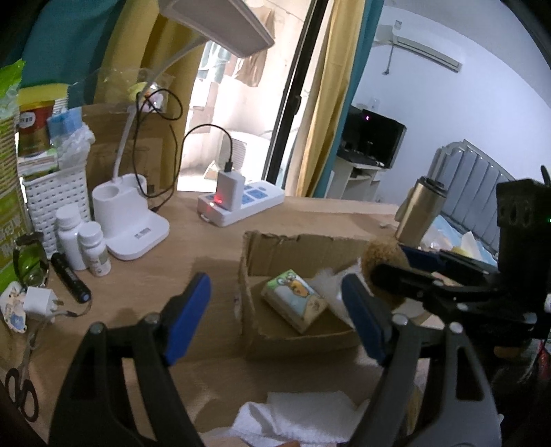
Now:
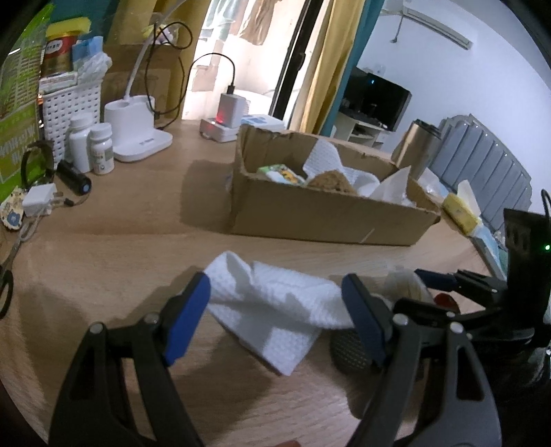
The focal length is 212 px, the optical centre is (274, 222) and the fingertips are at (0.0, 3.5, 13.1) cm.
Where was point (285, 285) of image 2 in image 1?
[303, 427]
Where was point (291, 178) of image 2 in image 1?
[301, 290]
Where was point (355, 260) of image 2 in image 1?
[364, 363]
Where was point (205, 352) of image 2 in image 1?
out of view
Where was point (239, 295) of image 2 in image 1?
[264, 434]
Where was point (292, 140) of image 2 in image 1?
[300, 242]
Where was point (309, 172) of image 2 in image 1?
[320, 279]
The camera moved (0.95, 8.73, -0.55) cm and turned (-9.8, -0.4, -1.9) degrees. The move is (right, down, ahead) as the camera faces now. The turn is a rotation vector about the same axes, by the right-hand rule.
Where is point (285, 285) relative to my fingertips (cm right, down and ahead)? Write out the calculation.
In image 1: (303, 427)
Lens distortion: too large to triangulate
Estimated depth ≈ 12.9 cm
Right of the camera ≈ 0.7 cm
Down from the camera ≈ 4.0 cm
From the fingertips = (right, down, depth) - fingertips = (0.7, 4.0, 12.9) - (0.0, 3.5, 13.1) = (0.7, 0.5, -0.2) cm
Between the fingers? yes
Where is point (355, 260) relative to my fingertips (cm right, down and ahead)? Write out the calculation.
In image 1: (364, 363)
Lens distortion: too large to triangulate
Estimated depth ≈ 21.2 cm
Right of the camera ≈ 8.7 cm
Down from the camera ≈ 4.1 cm
From the fingertips = (right, down, depth) - fingertips = (8.7, 4.1, 21.2) - (0.0, 3.5, 13.1) = (8.7, 0.6, 8.1) cm
Between the fingers? no
